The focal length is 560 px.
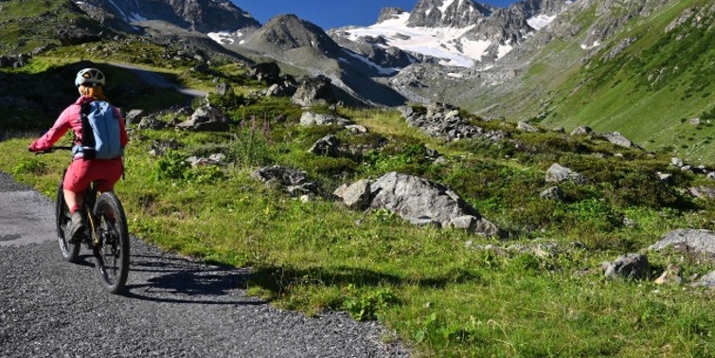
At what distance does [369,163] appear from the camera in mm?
22371

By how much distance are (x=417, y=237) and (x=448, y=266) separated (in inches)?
90.6

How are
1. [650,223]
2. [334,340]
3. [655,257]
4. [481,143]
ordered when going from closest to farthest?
[334,340] < [655,257] < [650,223] < [481,143]

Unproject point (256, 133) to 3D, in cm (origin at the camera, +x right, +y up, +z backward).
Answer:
(-436, 197, -2348)

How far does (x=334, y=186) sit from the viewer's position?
61.7 ft

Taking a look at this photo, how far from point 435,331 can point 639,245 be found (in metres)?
10.5

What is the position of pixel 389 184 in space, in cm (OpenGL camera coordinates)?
(88, -14, -1637)

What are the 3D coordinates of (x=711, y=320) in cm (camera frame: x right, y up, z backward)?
(416, -167, -718)

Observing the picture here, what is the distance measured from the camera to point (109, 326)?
680cm

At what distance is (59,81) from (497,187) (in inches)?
1905

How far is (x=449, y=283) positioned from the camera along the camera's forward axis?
29.3 ft

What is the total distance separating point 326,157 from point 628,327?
15405mm

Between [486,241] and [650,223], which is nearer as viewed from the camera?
[486,241]

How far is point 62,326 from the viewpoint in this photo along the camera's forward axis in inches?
264

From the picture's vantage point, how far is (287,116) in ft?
112

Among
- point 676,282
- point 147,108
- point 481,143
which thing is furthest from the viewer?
point 147,108

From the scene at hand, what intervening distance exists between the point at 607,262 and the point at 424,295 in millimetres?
4562

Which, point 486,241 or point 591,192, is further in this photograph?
point 591,192

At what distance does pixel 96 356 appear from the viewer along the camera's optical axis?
19.6 feet

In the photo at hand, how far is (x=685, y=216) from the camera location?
65.5 ft

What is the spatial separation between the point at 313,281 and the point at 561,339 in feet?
11.8

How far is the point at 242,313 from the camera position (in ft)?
24.7
